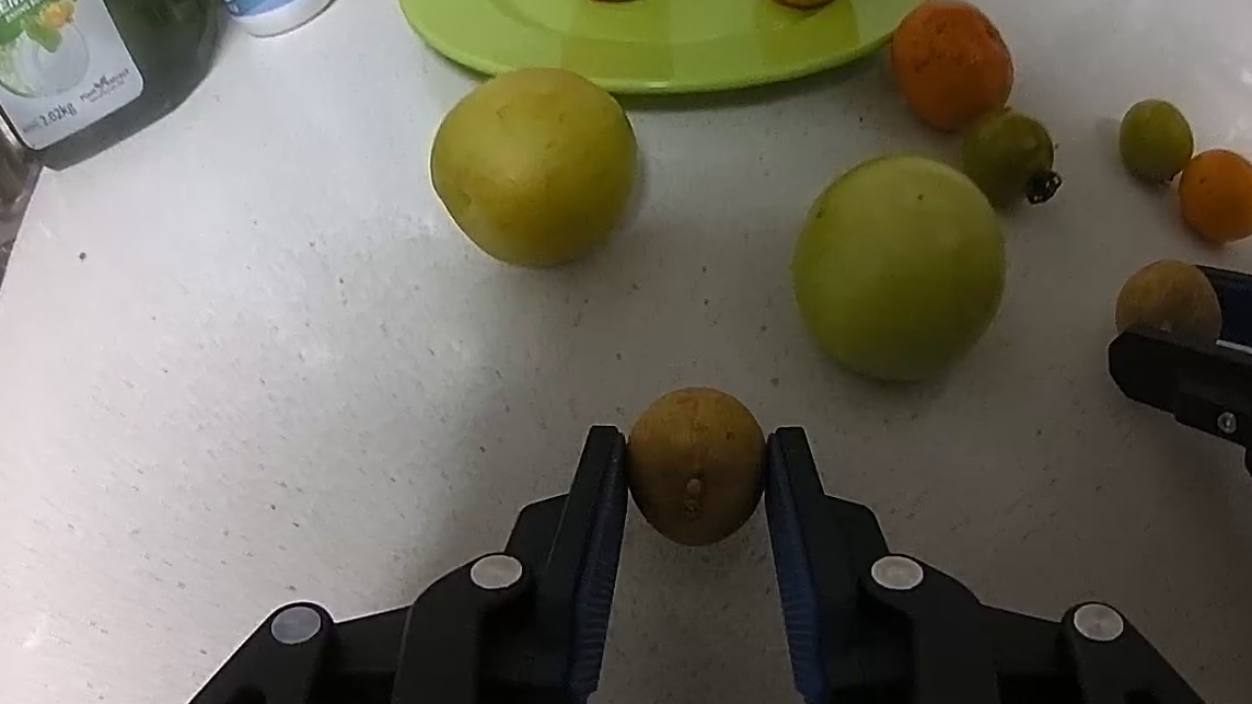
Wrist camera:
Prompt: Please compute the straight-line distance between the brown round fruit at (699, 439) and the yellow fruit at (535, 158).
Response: 7.0 centimetres.

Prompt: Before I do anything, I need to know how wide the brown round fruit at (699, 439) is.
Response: 2.3 centimetres.

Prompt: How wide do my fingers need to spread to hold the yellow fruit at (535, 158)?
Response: 4.7 centimetres.

